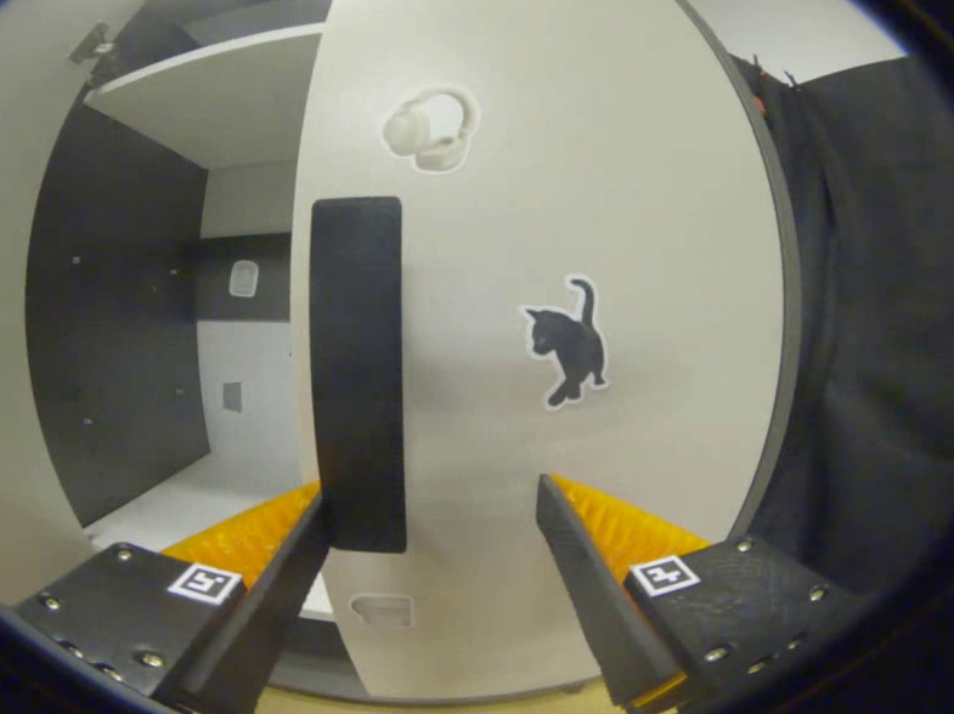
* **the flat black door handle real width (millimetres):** 30
